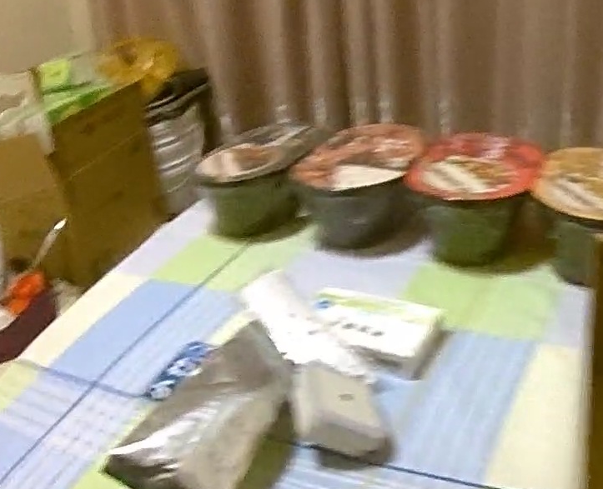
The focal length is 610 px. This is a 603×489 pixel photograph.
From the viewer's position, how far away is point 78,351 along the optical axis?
0.595m

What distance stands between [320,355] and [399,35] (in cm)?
123.4

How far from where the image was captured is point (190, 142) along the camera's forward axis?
167.8 centimetres

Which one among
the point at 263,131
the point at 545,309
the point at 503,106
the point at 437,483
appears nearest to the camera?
the point at 437,483

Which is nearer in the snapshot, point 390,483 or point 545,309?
point 390,483

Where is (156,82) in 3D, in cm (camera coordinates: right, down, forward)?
(-39.8, -44.5, 162.5)

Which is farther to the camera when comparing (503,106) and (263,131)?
(503,106)

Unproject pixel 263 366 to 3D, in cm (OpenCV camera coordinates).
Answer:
(-2.9, 9.0, 46.2)

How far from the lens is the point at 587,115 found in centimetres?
143.6

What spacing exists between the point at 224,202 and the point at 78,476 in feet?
1.207

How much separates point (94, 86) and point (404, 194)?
101.3 cm

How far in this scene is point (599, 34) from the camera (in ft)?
4.391

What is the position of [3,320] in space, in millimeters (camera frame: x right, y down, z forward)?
(-578, 118, 1101)

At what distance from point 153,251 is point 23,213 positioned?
68.0 cm

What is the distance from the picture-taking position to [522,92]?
1.488m

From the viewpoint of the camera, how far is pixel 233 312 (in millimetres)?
614

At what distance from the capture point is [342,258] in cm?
67.5

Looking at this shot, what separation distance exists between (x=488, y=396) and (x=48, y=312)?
3.189ft

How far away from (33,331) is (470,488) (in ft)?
3.228

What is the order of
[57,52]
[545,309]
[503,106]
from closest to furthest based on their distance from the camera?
[545,309] → [503,106] → [57,52]

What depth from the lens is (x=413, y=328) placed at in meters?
0.509

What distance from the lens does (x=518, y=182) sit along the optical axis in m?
0.597
